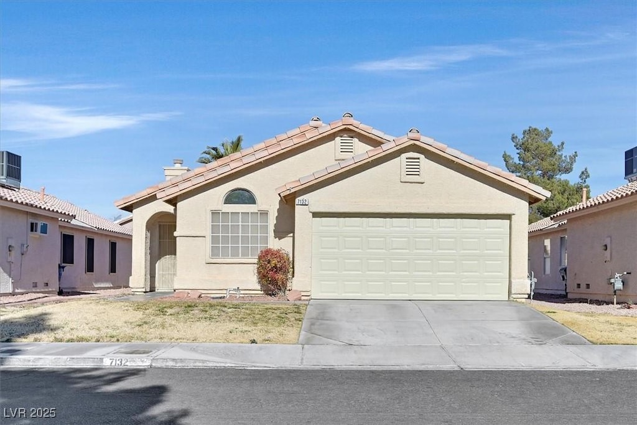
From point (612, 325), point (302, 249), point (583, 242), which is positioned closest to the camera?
point (612, 325)

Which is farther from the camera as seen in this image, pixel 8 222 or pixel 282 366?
pixel 8 222

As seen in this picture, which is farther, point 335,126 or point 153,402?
point 335,126

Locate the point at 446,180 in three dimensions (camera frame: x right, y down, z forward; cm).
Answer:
(335, -84, 1812)

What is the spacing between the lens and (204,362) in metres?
11.5

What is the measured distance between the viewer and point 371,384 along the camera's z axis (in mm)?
9984

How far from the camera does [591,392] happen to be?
944 centimetres

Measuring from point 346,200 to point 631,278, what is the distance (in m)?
7.90

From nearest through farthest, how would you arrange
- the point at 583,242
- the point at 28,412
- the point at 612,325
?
the point at 28,412
the point at 612,325
the point at 583,242

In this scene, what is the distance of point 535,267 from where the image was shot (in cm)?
3106

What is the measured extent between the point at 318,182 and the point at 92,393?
9.95 metres

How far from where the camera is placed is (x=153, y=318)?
49.6ft

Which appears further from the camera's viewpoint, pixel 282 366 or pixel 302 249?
pixel 302 249

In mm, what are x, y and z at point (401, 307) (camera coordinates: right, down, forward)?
(1986, 2261, 16625)

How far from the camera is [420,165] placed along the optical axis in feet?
59.4

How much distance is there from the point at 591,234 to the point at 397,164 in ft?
25.0

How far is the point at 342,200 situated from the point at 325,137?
3612 mm

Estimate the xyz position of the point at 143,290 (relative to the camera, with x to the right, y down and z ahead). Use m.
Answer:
(-5.54, 2.48, 22.02)

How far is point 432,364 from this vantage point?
38.2 feet

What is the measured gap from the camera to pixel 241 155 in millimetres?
21359

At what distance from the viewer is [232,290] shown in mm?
19156

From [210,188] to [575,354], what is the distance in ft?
36.2

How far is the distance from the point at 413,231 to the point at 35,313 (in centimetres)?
940
